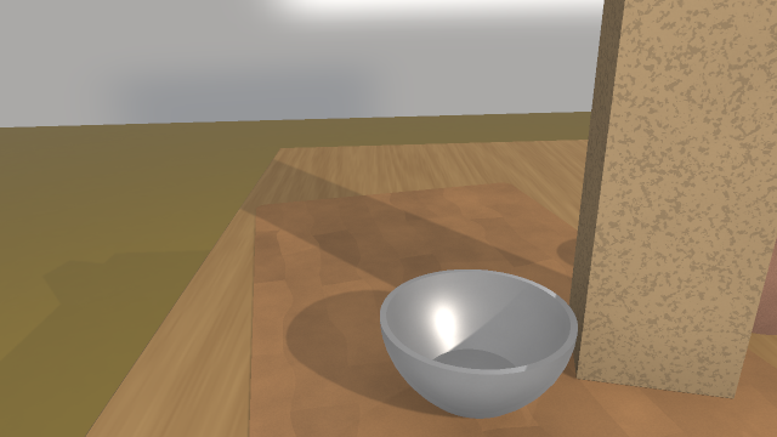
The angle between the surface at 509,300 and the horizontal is 73°.
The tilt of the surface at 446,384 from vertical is 11°.
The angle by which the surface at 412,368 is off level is 80°.
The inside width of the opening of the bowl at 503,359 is 3.3 in.
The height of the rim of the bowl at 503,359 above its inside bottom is 1.4 in.
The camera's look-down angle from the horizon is 21°.
